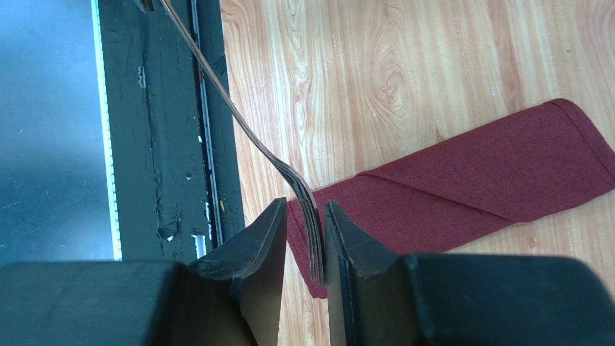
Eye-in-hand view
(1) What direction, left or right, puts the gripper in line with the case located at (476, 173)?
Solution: Right.
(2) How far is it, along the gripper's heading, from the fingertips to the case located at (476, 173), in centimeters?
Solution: 7.6 centimeters.
